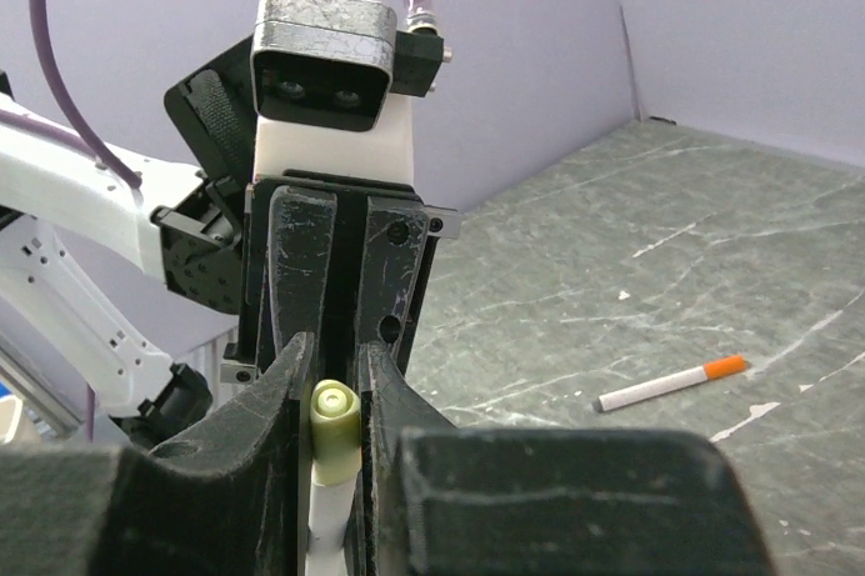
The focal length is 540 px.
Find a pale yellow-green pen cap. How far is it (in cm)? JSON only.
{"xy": [336, 401], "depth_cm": 12.5}
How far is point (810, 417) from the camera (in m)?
0.39
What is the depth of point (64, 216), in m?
0.34
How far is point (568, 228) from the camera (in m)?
0.70
